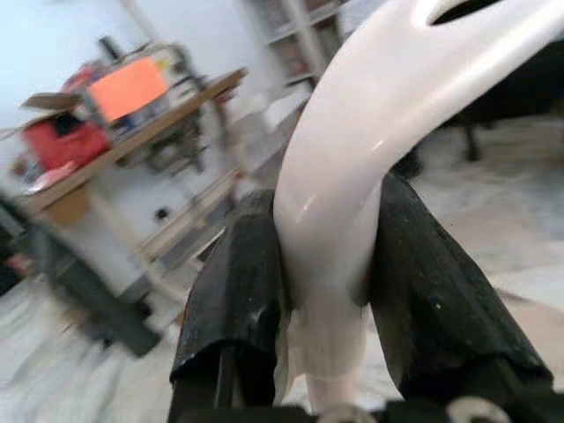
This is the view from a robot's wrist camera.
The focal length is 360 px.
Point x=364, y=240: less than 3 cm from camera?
No.
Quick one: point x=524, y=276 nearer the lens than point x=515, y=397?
No.
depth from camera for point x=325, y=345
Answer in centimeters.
9.0 cm.
